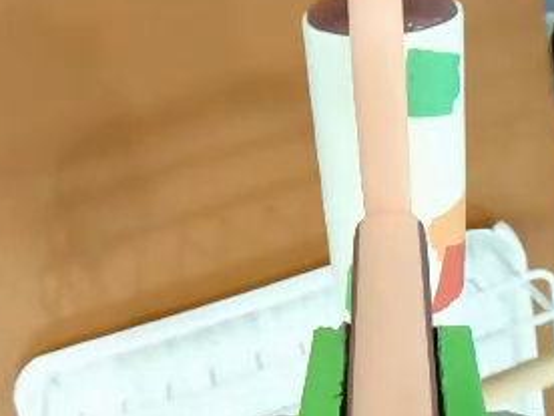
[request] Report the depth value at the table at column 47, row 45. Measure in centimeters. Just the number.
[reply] 34.6
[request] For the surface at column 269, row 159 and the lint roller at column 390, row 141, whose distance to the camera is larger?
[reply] surface at column 269, row 159
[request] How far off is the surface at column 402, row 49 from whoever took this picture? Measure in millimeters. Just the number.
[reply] 147
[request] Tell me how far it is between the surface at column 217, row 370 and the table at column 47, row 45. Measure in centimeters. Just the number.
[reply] 19.7
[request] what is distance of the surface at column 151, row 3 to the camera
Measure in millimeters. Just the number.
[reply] 348
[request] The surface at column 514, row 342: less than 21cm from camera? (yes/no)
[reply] No
